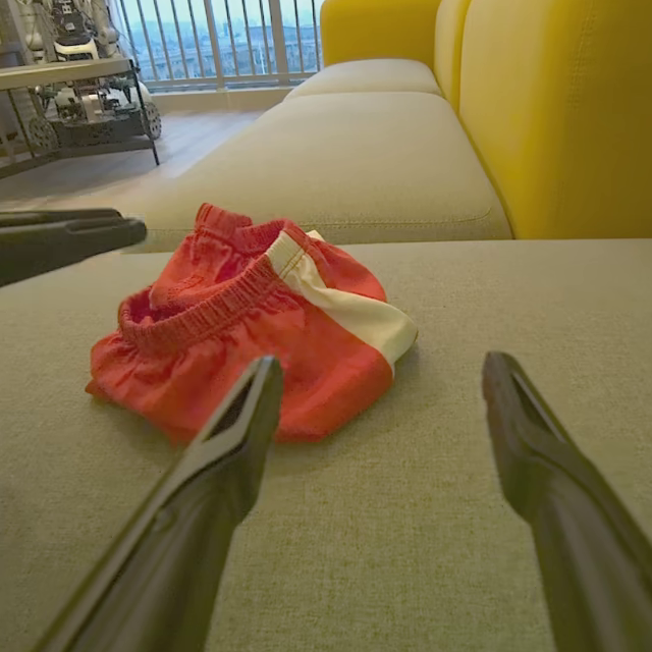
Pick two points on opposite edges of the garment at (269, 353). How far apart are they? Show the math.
True size ≈ 13.3 cm
Edges: (154, 282), (362, 411)
Apparent size = √((362 - 154)² + (411 - 282)²) = 245 px
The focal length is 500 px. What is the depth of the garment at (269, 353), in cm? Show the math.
Depth = focal length × true size / apparent size = 500 × 13.3 / 245 = 27.1 cm
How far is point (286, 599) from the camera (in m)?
0.203
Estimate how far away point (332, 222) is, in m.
0.683
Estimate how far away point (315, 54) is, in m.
3.764
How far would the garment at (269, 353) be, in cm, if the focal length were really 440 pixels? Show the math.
Depth = focal length × true size / apparent size = 440 × 13.3 / 245 = 23.9 cm
